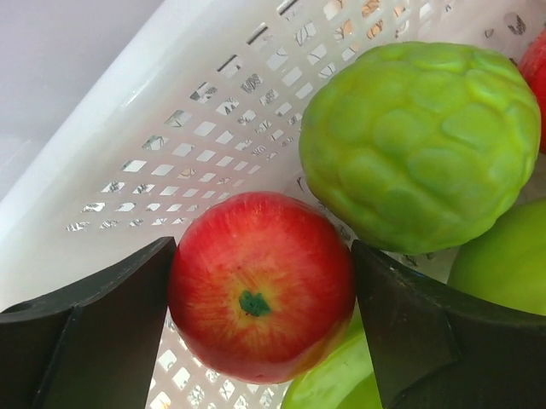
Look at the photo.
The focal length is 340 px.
Split the photo with one vertical cut so the red apple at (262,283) and the green round fruit at (420,140) land in different parts: is the green round fruit at (420,140) in the right or left part?
right
Excluding the object nearer the left edge of the view, which one remains, the green round fruit at (420,140) or the red apple?
the green round fruit
